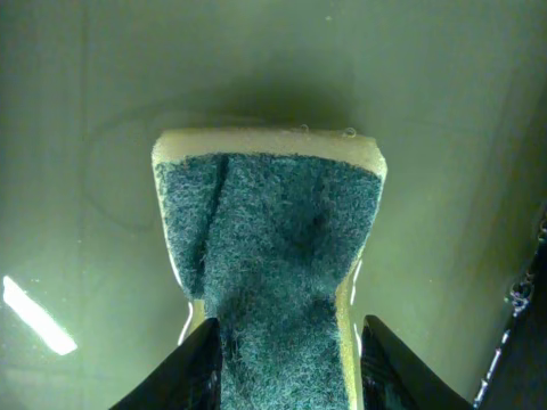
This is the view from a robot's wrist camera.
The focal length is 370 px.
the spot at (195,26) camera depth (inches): 4
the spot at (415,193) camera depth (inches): 4
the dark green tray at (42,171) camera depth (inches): 4
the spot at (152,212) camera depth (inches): 4
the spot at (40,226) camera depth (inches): 4
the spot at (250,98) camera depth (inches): 4
